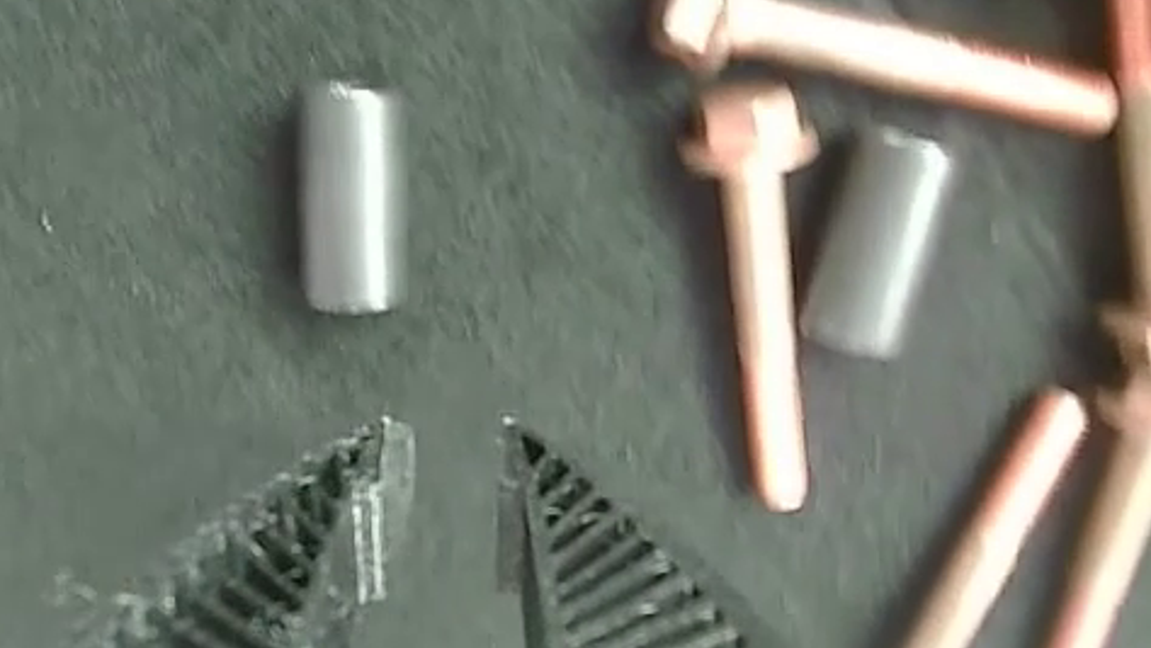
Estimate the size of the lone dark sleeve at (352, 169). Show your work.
Actual size ≈ 3.7 cm
Edges: (352, 81), (352, 314)
Size in the image = 314 - 81 = 233 px
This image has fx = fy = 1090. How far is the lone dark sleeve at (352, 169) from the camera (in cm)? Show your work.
Depth = focal length * actual size / size in the image = 1090 * 3.7 / 233 = 17.3 cm
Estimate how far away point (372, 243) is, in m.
0.176
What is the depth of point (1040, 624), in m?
0.209
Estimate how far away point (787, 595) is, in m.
0.206
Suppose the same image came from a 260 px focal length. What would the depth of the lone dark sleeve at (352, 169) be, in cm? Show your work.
Depth = focal length * actual size / size in the image = 260 * 3.7 / 233 = 4.1 cm
